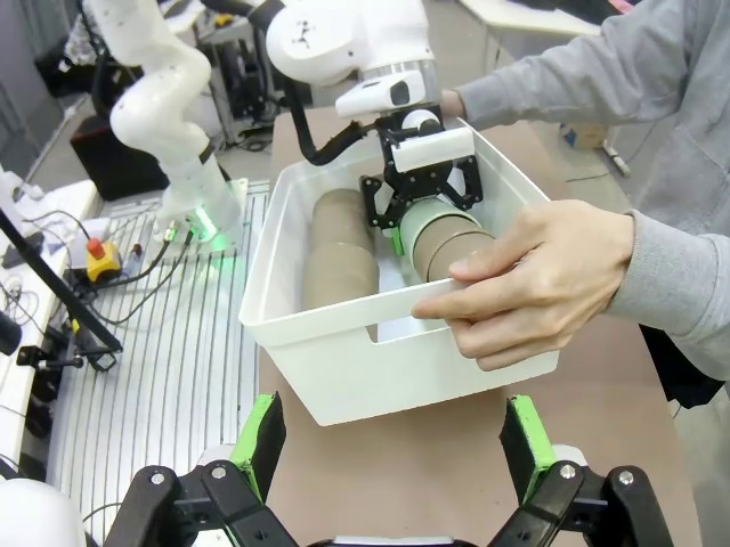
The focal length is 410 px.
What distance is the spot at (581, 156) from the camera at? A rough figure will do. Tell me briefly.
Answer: Around 224 cm.
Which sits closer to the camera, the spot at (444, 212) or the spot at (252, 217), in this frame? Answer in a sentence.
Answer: The spot at (444, 212) sits closer.
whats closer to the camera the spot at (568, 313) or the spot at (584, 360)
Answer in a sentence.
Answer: The spot at (568, 313) is closer to the camera.
